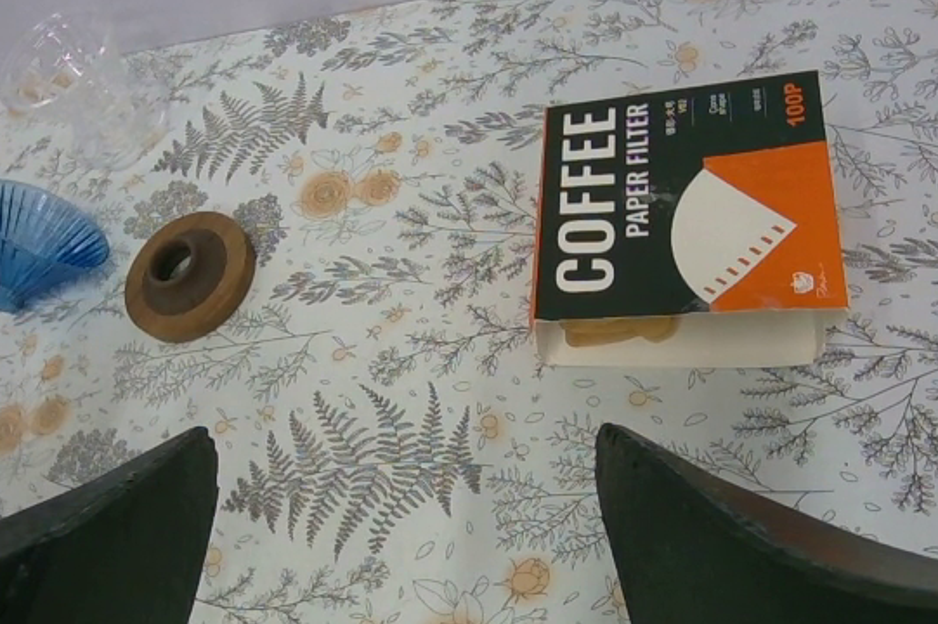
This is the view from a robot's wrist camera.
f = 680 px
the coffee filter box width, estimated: 0.131 meters
